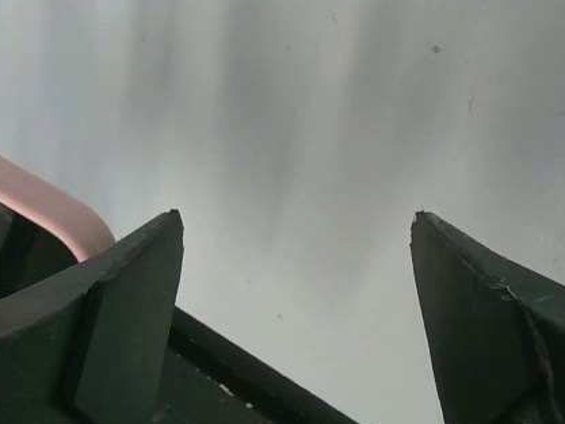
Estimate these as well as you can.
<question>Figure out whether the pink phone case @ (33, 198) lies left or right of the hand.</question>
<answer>It's left for the pink phone case @ (33, 198).</answer>
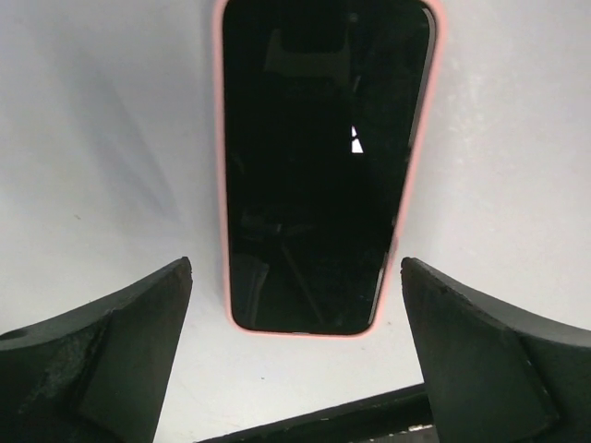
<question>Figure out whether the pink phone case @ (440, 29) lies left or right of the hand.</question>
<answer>It's right for the pink phone case.</answer>
